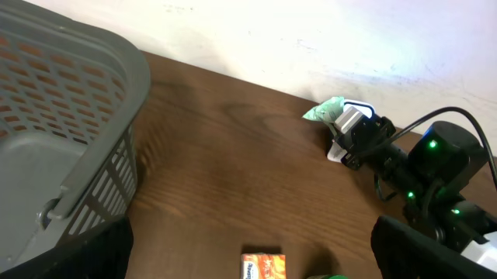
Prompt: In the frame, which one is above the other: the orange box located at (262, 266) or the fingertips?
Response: The fingertips

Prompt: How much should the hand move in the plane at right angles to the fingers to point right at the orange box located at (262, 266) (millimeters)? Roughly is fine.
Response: Right: 20 millimetres, down: 288 millimetres

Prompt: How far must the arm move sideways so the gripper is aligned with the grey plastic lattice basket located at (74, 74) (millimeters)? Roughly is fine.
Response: Left: 205 millimetres

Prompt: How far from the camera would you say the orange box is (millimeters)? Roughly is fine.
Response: 404 millimetres

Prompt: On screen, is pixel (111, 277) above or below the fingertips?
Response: Below

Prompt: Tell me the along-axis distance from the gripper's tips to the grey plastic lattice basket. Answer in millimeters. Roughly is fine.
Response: 225 millimetres

